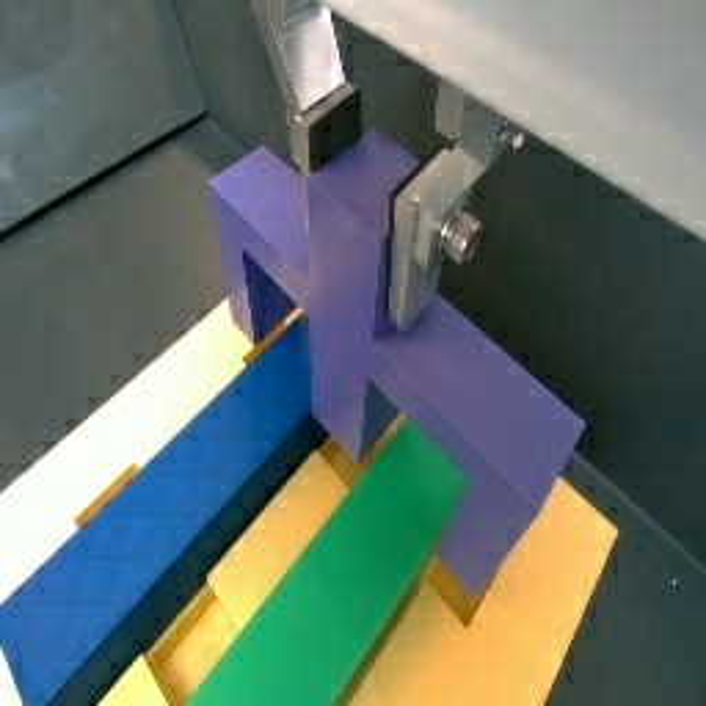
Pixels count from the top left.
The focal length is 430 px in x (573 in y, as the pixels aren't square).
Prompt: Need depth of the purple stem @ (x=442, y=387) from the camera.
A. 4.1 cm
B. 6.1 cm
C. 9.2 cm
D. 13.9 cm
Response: D.

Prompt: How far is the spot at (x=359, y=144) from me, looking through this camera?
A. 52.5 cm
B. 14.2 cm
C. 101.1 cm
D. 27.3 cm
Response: B.

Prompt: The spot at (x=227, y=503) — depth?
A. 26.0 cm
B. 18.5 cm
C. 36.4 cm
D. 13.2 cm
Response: B.

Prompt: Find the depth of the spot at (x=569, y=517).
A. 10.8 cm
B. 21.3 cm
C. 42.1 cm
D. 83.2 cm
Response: B.

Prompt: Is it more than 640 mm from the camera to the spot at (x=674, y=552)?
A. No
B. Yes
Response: A.

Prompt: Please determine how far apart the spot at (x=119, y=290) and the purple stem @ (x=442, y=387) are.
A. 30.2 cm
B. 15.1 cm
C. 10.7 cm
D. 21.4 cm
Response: A.

